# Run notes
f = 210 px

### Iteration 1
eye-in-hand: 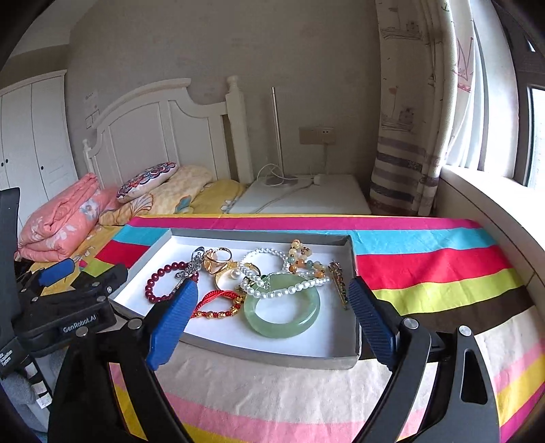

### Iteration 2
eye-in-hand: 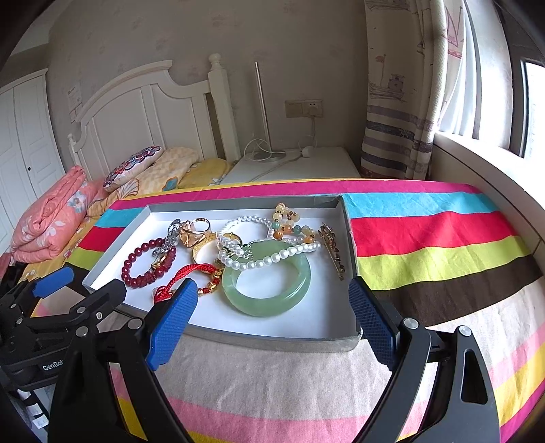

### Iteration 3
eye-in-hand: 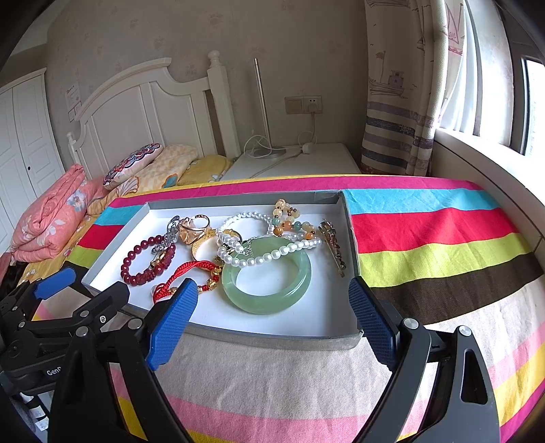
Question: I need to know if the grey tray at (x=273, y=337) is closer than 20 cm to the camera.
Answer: Yes

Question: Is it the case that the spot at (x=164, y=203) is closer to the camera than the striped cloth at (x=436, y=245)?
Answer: No

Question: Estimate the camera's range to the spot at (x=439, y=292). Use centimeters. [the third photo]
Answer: 13.7

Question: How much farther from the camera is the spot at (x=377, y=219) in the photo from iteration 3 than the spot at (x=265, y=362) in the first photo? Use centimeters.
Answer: 7.7

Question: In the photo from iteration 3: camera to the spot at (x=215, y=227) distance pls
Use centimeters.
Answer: 25.8

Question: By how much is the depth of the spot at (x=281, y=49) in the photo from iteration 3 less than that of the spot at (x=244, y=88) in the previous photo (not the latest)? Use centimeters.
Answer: 14.0

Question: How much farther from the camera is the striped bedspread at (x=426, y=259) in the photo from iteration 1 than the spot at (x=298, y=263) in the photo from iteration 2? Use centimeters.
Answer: 6.3

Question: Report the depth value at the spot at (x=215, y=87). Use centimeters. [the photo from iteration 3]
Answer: 79.9

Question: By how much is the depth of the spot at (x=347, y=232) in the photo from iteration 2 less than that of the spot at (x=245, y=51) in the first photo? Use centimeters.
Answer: 59.0

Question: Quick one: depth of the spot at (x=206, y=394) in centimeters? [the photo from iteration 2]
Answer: 10.7

